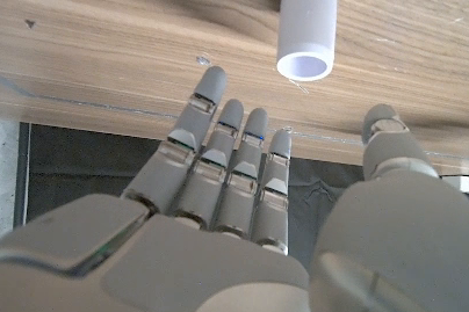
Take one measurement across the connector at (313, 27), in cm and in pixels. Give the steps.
True size ≈ 3.1 cm
Edges: (278, 25), (335, 29)
Size in pixels = √((335 − 278)² + (29 − 25)²) = 57 px
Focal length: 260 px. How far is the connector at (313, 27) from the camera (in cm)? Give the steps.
Distance from the camera = focal length × true size / size in pixels = 260 × 3.1 / 57 = 14.1 cm
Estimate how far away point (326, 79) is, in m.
0.262
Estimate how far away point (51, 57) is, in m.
0.265
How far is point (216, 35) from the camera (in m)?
0.205
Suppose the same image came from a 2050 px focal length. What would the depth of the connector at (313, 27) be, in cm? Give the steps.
Distance from the camera = focal length × true size / size in pixels = 2050 × 3.1 / 57 = 111.5 cm
